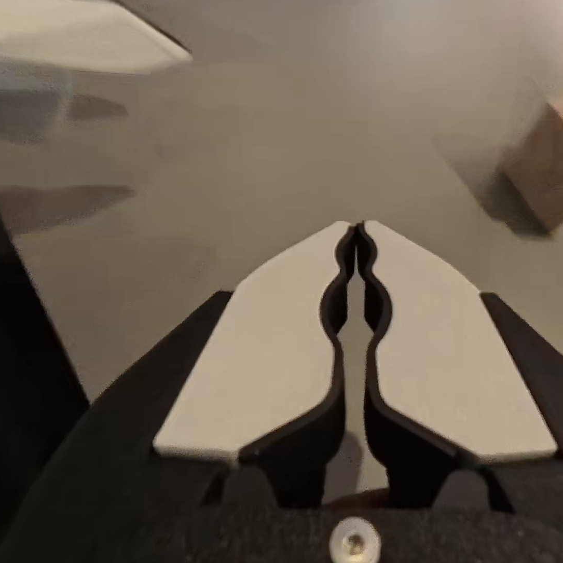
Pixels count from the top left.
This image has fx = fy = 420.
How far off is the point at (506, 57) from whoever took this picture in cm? 24.9
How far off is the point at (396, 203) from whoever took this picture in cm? 21.0
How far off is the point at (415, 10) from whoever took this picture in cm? 26.5
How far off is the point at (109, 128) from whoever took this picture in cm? 22.7
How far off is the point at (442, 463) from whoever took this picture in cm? 6.3
